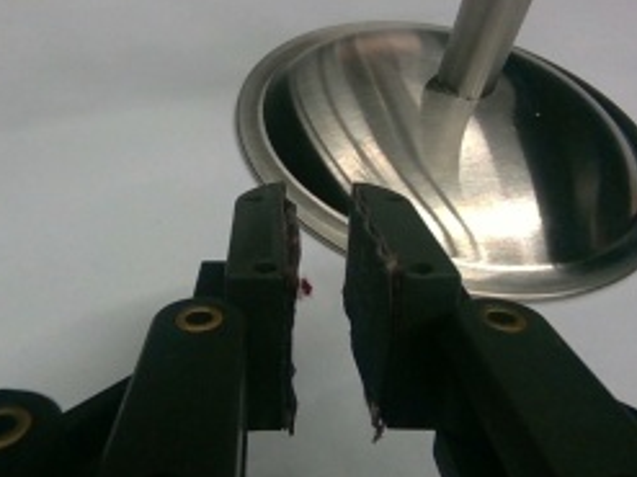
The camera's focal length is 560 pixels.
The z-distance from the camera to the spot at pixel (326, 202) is 16 centimeters.
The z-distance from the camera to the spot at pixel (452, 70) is 20 centimeters.
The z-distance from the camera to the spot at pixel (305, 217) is 16 centimeters.
